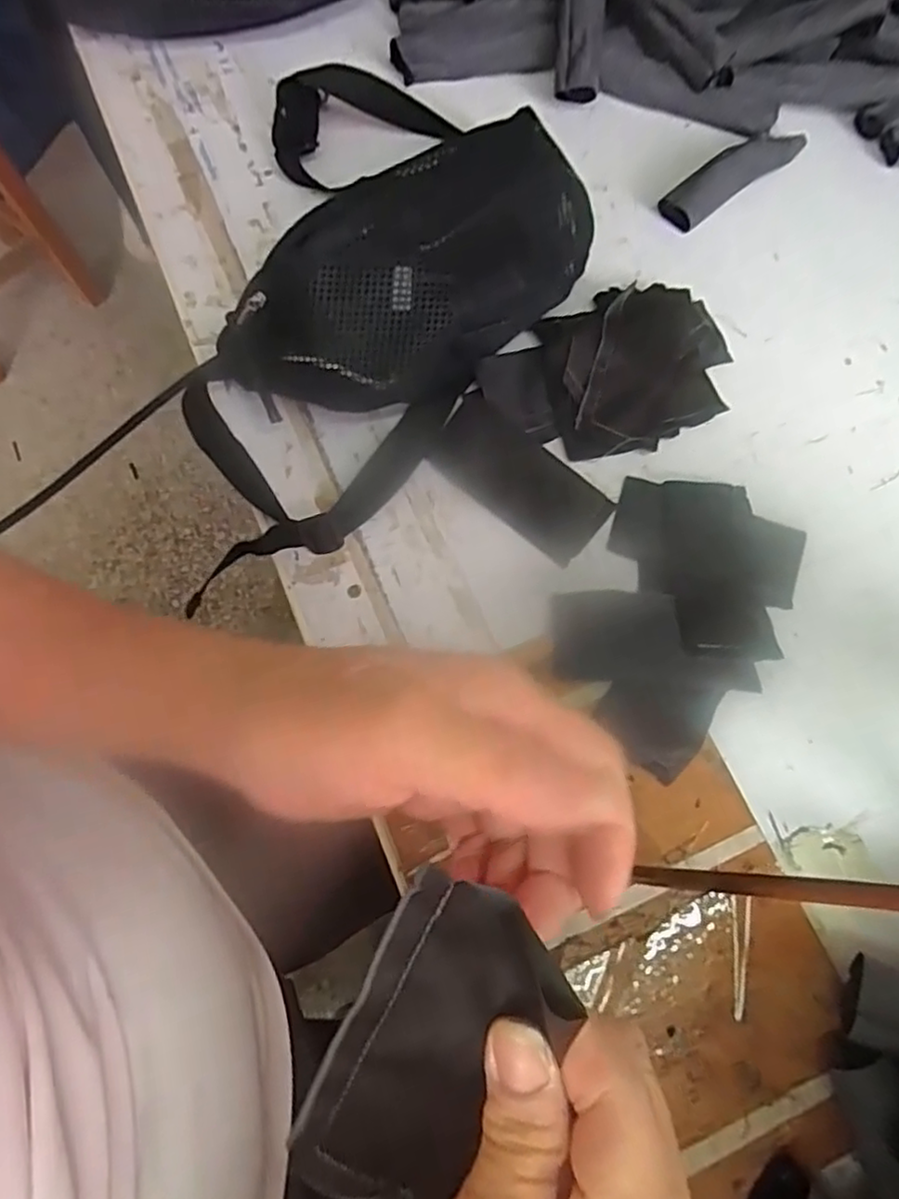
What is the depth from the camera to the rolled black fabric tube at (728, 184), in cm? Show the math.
Edge pixels: (670, 224), (802, 135)
Actual size across the view ≈ 11.9 cm
Apparent size = √((802 - 670)² + (224 - 135)²) = 159 px
Focal length ≈ 660 px
Distance from the camera = focal length × actual size / apparent size = 660 × 11.9 / 159 = 49.4 cm
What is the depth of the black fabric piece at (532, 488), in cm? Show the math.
Edge pixels: (448, 423), (590, 540)
Actual size across the view ≈ 11.4 cm
Apparent size = √((590 - 448)² + (540 - 423)²) = 184 px
Distance from the camera = focal length × actual size / apparent size = 660 × 11.4 / 184 = 40.9 cm
